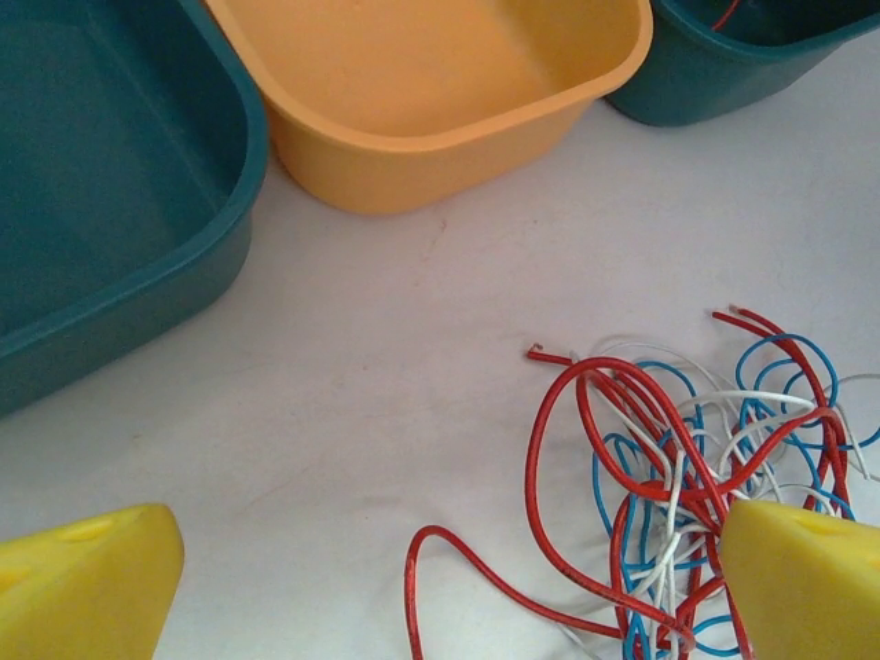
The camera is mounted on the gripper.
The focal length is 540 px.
- Drag the teal tray at (135, 140) horizontally toward the nearest side edge of the frame. Which of its sides is at the back, right or left?
- Right
- If the robot turned its wrist camera as little as possible so that the teal tray at (135, 140) ended up dead centre, would it turn left or right?
- Left
- Suppose another picture is butted against this photo's right edge. Is the teal bin at (701, 72) nearer that shared border than the opposite edge?
- Yes
- Trimming one side off the image so that the part of the teal bin at (701, 72) is cut out, which side goes, the left or right?
- Right
